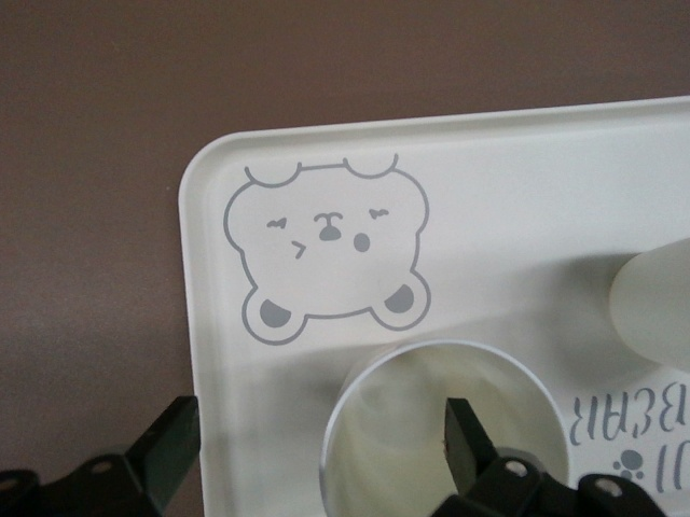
Operator: Pushed sideways the long way to the frame's border, which border does the cup hit, left or right?
Robot: left
Operator: Using clock directions with 12 straight ahead, is the tray at 487,228 nearer 3 o'clock or 9 o'clock for someone behind the camera facing the same way?
Robot: 3 o'clock
Operator: Relative to the cup, is a rightward gripper move in the camera view a move away from or toward it?
Robot: toward
